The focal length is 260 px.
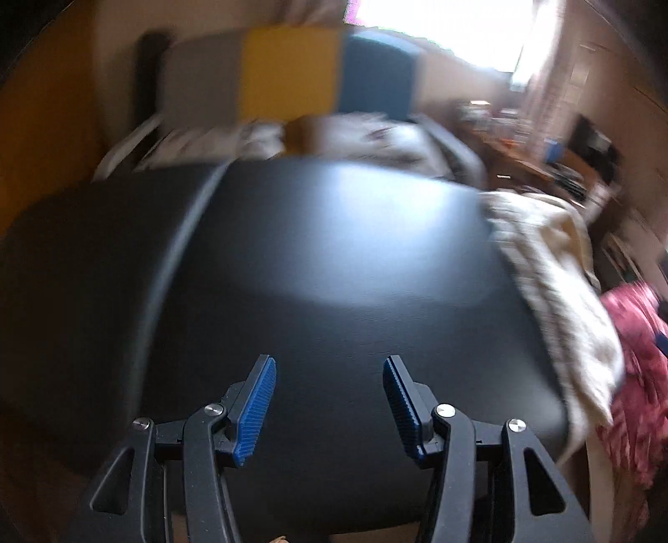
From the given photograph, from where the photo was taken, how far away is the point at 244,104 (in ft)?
2.484

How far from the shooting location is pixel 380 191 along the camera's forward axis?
399 mm

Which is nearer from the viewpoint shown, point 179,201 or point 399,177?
point 179,201

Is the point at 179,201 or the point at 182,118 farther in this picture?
the point at 182,118

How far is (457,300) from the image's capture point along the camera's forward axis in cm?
28.5

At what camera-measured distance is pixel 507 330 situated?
10.67 inches

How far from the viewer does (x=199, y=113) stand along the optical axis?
0.734 metres

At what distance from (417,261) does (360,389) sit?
0.182 meters

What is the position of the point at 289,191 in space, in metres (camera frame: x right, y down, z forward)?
(-0.062, -0.148, 0.360)

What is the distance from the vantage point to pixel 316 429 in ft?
0.615

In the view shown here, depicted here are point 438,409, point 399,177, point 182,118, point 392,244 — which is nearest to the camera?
point 438,409

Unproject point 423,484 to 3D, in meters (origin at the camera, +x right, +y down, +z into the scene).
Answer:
(0.080, 0.167, 0.163)

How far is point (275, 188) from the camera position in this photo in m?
0.361

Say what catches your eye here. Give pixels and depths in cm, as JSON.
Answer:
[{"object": "black table", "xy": [334, 259], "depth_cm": 29.2}]

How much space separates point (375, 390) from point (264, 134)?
82.1 centimetres

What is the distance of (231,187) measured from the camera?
1.157 feet

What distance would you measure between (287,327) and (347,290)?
3.01 inches

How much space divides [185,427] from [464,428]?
89mm
